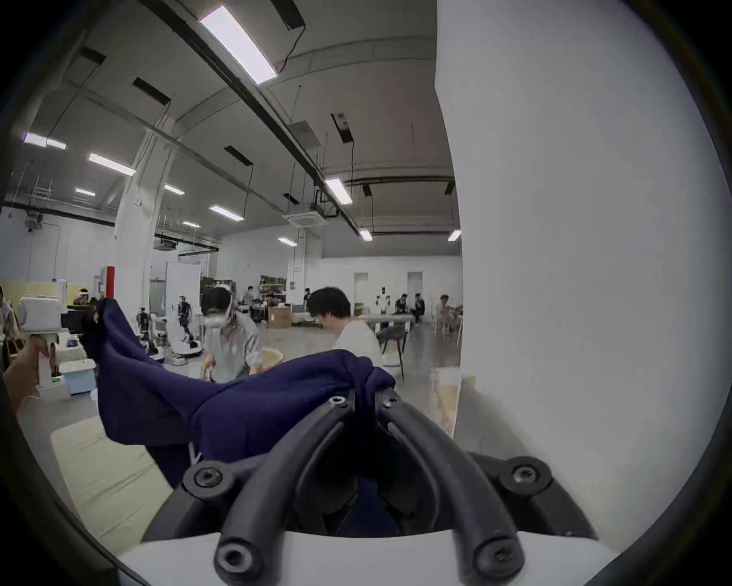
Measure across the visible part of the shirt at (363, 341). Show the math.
Physical span ≈ 23.9 cm
Edge pixels: (341, 332), (380, 348)
Span in pixels = √((380 - 341)² + (348 - 332)²) = 42 px
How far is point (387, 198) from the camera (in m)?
8.24
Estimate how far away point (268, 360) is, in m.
1.65
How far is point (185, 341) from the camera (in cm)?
315.1
